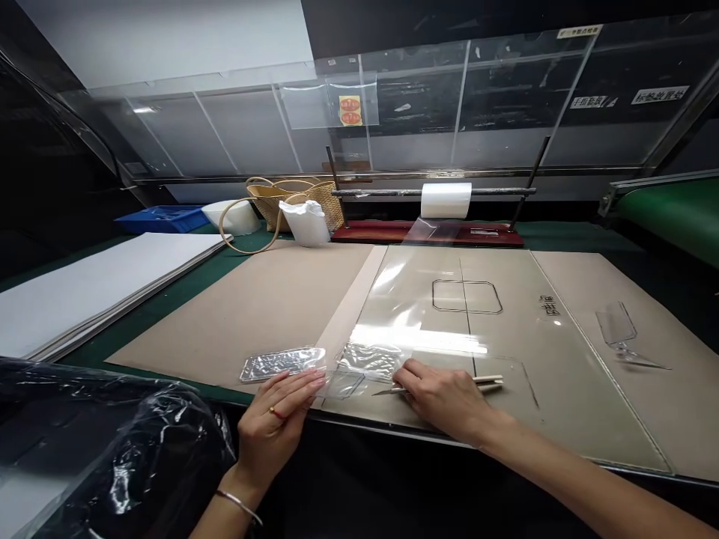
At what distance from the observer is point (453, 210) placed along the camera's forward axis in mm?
553

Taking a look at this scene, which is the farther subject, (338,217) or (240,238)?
(240,238)

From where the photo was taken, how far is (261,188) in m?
0.75

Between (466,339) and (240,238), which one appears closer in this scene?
(466,339)

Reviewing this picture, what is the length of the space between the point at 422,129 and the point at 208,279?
0.70 metres

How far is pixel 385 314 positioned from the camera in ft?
1.35

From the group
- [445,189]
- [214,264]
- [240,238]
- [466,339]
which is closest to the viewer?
[466,339]

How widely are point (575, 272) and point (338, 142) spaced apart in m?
0.71

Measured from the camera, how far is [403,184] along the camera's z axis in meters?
0.67

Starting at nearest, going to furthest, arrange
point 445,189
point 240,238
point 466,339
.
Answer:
point 466,339
point 445,189
point 240,238

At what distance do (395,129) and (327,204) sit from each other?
0.979 ft

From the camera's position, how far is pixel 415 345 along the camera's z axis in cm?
34.9

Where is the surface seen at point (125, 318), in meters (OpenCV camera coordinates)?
(-0.461, 0.130, 0.517)

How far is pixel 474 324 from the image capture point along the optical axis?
0.37 metres

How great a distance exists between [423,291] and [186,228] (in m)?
0.88

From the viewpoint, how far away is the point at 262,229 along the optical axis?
83.2 cm

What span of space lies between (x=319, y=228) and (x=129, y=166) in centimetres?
75.9

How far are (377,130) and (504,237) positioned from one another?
0.48 m

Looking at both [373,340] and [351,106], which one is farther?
[351,106]

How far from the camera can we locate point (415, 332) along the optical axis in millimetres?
373

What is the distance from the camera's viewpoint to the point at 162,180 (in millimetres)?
938

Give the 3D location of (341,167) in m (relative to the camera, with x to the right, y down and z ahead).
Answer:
(-0.049, -0.395, 0.703)

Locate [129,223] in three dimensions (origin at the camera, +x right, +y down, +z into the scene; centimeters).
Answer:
(-78.9, -20.9, 89.6)
